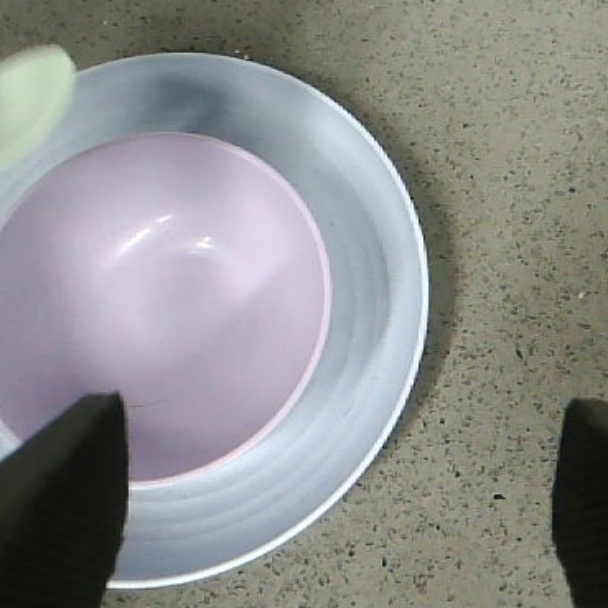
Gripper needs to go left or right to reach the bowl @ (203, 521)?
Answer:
left
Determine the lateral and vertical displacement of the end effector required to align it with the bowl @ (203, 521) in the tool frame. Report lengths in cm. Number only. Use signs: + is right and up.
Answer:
-5.4, -14.0
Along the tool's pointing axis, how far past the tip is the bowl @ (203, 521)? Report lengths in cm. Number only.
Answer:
15.5
